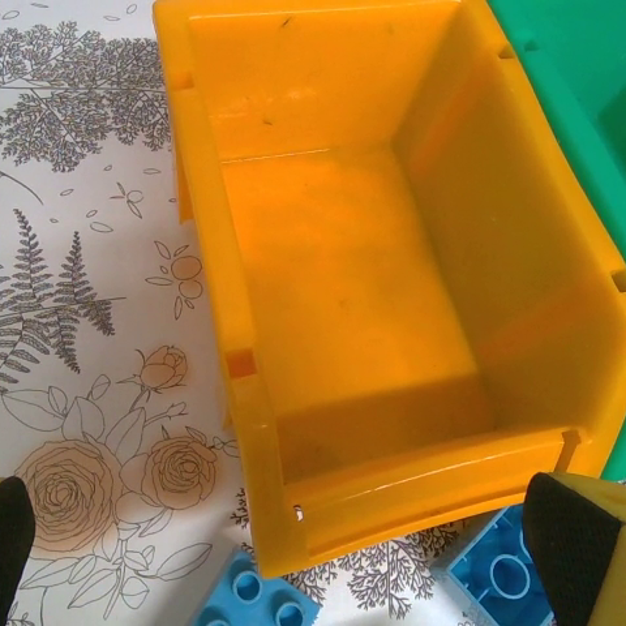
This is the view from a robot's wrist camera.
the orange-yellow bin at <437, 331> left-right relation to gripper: right
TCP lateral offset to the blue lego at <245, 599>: left: 0.8 centimetres
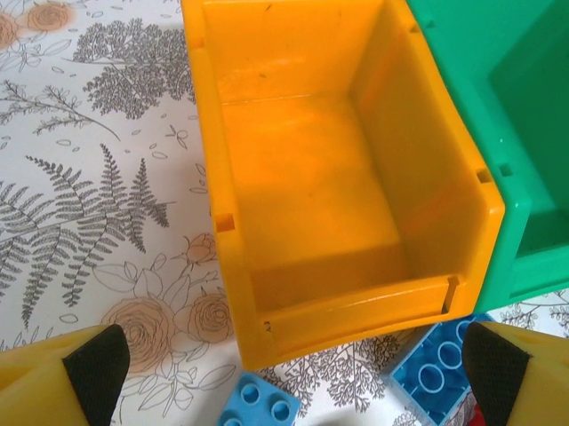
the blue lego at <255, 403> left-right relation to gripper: left
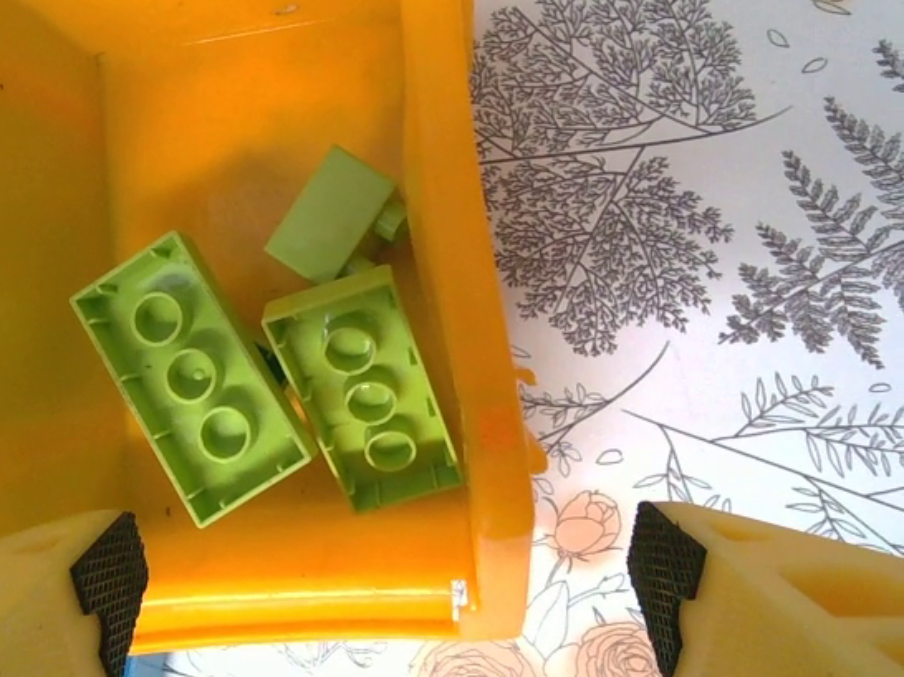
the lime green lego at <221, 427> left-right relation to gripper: left
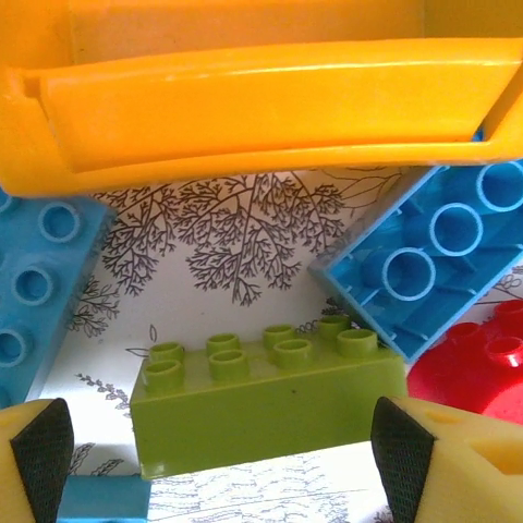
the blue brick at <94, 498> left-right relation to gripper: left
